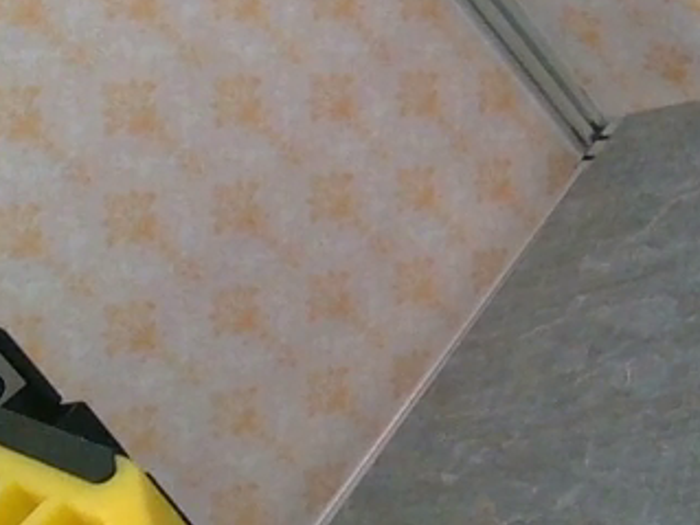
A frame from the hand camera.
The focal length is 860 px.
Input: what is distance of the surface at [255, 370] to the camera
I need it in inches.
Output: 31.8 in
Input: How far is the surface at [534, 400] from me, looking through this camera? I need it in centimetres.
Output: 64.0 cm
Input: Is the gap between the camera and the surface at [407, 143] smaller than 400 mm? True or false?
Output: False
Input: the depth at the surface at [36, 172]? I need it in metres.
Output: 0.730 m
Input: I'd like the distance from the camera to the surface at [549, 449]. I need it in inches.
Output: 23.1 in
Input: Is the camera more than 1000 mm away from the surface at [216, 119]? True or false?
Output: False
